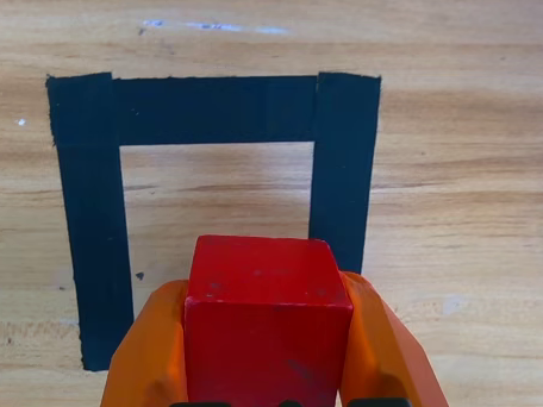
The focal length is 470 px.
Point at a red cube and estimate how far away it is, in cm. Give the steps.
Location: (269, 308)
Edge pixels: (185, 324), (348, 330)
Size in pixels = sqrt((348 - 185)**2 + (330 - 324)**2) = 163 px
Physical size ~ 4.1 cm
Depth = focal length * physical size / size in pixels = 470 * 4.1 / 163 = 11.8 cm
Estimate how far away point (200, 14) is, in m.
0.136
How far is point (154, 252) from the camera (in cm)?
16.2
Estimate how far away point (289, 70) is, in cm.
14.3
